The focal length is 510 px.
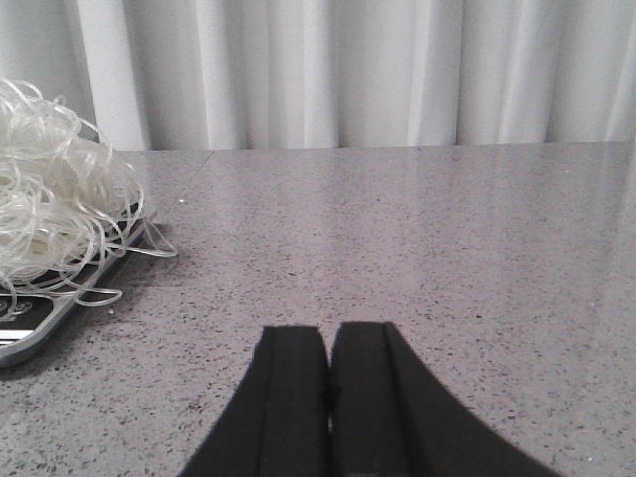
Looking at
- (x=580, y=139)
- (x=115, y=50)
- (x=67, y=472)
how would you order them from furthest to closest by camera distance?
1. (x=580, y=139)
2. (x=115, y=50)
3. (x=67, y=472)

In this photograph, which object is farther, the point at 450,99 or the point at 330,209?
the point at 450,99

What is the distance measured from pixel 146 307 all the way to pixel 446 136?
1.643 ft

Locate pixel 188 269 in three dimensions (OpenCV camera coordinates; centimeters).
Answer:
(-9.4, 2.2, 37.6)

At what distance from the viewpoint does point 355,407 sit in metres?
0.08

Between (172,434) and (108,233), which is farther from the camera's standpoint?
(108,233)

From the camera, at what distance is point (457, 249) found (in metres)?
0.40

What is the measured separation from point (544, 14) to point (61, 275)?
0.62 metres

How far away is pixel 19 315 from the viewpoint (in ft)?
0.93

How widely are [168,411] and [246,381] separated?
0.583 ft

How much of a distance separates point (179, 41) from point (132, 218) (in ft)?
1.23

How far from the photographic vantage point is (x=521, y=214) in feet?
1.51

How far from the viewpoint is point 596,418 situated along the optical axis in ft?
0.78

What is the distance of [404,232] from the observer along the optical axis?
0.43 metres

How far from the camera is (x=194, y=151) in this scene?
68.9cm

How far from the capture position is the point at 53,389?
262mm

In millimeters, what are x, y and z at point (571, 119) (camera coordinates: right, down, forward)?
(345, -162, 703)

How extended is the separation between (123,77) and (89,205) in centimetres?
39.2

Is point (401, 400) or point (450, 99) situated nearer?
point (401, 400)

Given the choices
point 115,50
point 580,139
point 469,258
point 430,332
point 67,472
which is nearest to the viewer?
point 67,472

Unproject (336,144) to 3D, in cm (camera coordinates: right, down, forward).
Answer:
(2.5, -12.9, 70.5)

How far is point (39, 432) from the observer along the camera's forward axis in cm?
23.6

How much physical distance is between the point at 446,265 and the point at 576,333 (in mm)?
101
